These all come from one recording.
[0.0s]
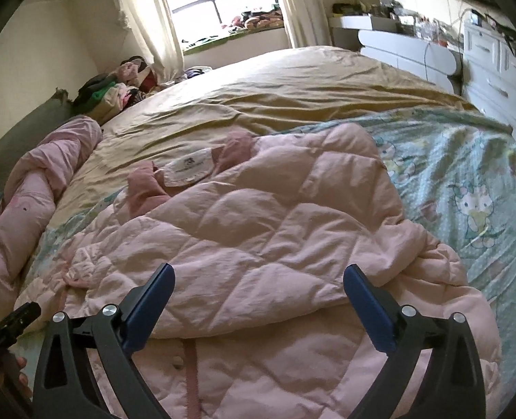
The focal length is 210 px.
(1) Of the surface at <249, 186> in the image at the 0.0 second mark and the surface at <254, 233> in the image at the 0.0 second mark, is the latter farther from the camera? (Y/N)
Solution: N
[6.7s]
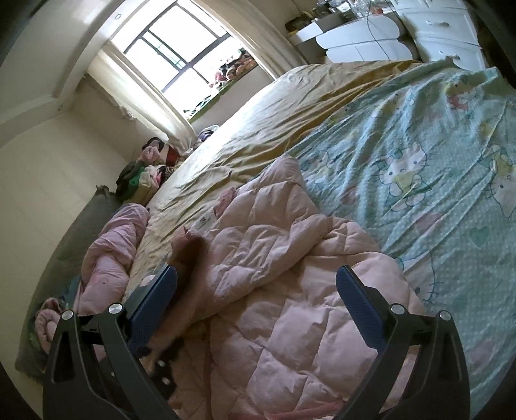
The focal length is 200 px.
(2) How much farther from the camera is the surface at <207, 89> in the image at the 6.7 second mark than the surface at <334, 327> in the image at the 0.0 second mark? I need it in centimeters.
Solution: 227.0 centimeters
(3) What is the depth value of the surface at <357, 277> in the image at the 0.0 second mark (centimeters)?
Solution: approx. 9.2 centimeters
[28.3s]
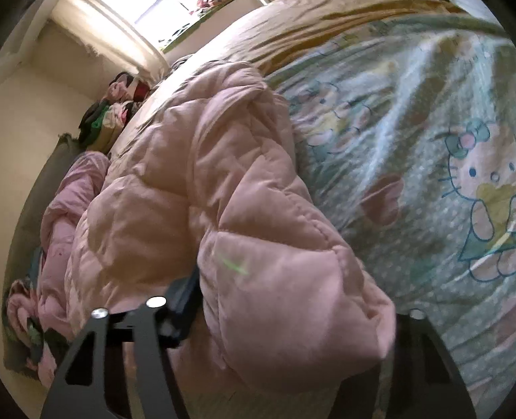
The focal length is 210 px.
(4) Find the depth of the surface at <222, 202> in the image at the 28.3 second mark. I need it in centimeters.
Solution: approx. 10.2 centimeters
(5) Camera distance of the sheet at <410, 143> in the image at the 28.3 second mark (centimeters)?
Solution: approx. 11.0 centimeters
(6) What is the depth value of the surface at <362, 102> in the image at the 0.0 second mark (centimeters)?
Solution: approx. 35.9 centimeters
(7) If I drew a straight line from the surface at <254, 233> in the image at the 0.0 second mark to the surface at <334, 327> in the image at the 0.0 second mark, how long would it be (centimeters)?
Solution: approx. 10.6 centimeters
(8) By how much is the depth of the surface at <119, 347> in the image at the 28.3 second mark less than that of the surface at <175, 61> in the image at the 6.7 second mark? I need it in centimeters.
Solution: 223.5 centimeters
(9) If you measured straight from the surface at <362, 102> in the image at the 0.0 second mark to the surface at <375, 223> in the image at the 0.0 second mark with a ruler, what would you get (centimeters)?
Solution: approx. 32.6 centimeters
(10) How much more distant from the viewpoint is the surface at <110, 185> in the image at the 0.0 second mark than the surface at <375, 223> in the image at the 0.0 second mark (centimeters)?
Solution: approx. 30.4 centimeters
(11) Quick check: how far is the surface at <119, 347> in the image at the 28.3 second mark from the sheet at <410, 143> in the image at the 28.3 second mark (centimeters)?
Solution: approx. 20.1 centimeters
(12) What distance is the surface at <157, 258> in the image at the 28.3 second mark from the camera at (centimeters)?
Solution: approx. 12.1 centimeters
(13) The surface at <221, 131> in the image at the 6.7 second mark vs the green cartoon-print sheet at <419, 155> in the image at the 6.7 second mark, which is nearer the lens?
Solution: the green cartoon-print sheet at <419, 155> in the image at the 6.7 second mark
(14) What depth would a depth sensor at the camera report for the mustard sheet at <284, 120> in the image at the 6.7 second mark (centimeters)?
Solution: approx. 60.6 centimeters
